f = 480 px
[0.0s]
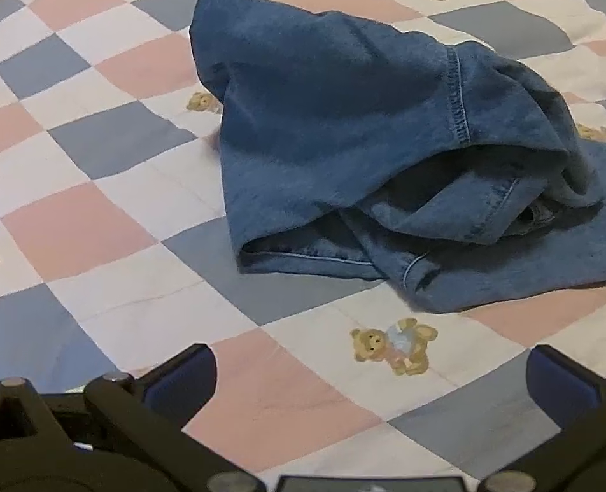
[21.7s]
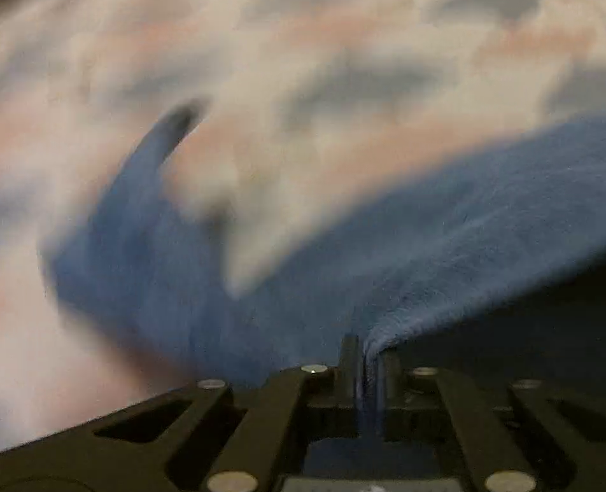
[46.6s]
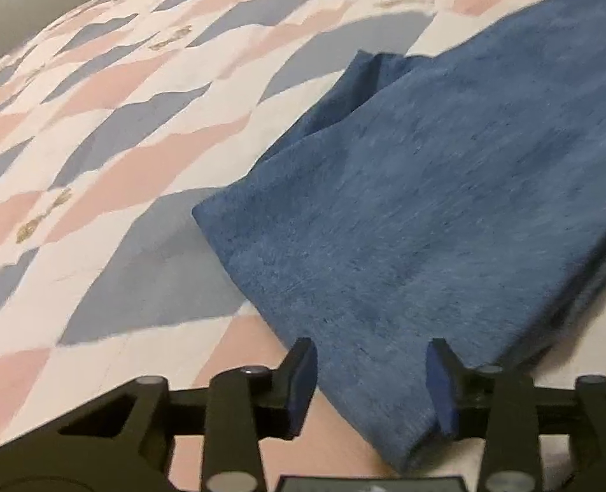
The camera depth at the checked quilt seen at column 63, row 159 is 0.493 m.
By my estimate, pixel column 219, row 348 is 0.253 m from the camera.
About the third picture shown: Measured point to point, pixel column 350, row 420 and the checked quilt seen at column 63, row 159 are 0.459 m apart.
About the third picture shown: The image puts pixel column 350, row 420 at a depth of 0.197 m.
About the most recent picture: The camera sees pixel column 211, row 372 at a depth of 0.244 m.
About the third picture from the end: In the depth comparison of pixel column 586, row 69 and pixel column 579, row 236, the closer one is pixel column 579, row 236.
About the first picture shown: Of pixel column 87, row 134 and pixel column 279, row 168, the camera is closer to pixel column 279, row 168.
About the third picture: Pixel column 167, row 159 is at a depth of 0.402 m.
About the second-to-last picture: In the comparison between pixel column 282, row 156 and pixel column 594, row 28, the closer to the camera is pixel column 282, row 156.
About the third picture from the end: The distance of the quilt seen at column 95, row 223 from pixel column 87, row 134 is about 0.144 m.
